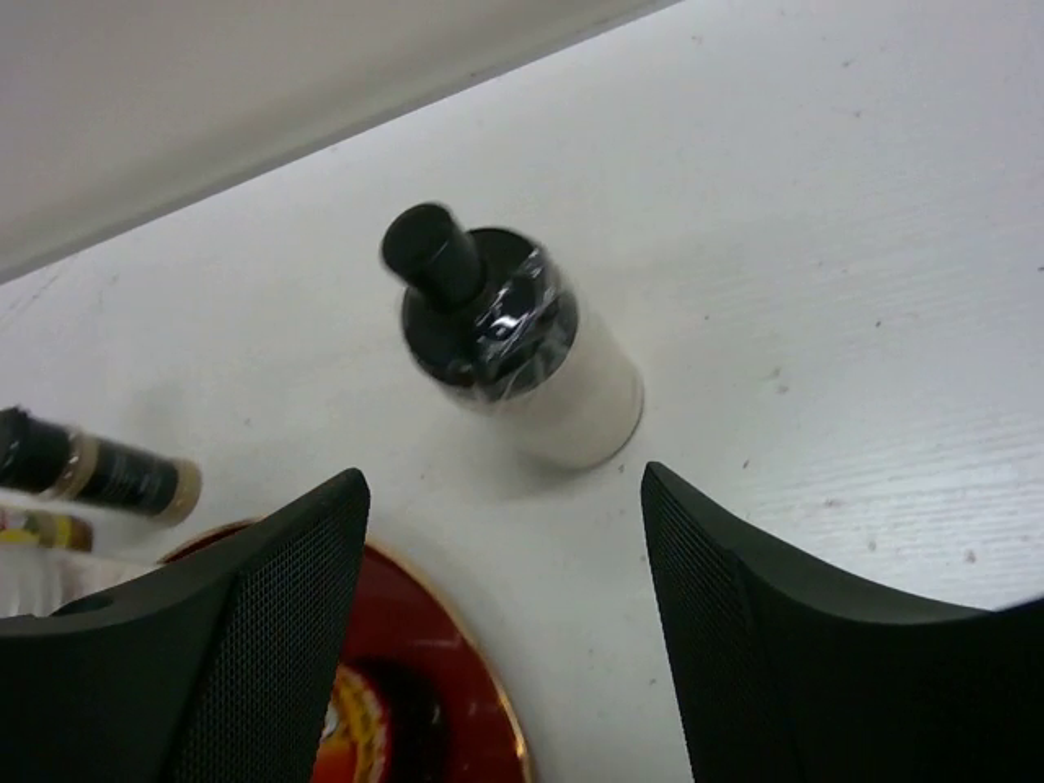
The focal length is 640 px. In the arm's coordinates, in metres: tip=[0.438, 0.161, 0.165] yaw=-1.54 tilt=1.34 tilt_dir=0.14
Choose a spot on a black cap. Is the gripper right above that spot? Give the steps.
Black cap: pixel (426, 248)
Spot straight below the gripper: (652, 575)
Offset right in the picture ≈ -0.021 m
Offset up in the picture ≈ 0.069 m
Picture right, in the arm's axes = (cos(yaw), sin(yaw)) = (cos(-1.54), sin(-1.54)) = (0.031, -1.000)
Picture up, in the arm's axes = (-sin(yaw), cos(yaw)) = (1.000, 0.031)
Move = offset right × picture right + offset up × picture up = -0.021 × (0.031, -1.000) + 0.069 × (1.000, 0.031) = (0.068, 0.023) m
Goal = tip + move = (0.438, 0.161) + (0.068, 0.023) = (0.506, 0.184) m
Distance to move = √(0.068² + 0.023²) = 0.072 m
Lined up (within 0.02 m)? 0.072 ≥ 0.02, so no
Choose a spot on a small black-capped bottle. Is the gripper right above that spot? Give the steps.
Small black-capped bottle: pixel (498, 327)
Spot straight below the gripper: (652, 575)
Offset right in the picture ≈ -0.014 m
Offset up in the picture ≈ 0.058 m
Picture right, in the arm's axes = (cos(yaw), sin(yaw)) = (cos(-1.54), sin(-1.54)) = (0.031, -1.000)
Picture up, in the arm's axes = (-sin(yaw), cos(yaw)) = (1.000, 0.031)
Move = offset right × picture right + offset up × picture up = -0.014 × (0.031, -1.000) + 0.058 × (1.000, 0.031) = (0.058, 0.016) m
Goal = tip + move = (0.438, 0.161) + (0.058, 0.016) = (0.496, 0.177) m
Distance to move = √(0.058² + 0.016²) = 0.060 m
Lined up (within 0.02 m)? 0.060 ≥ 0.02, so no
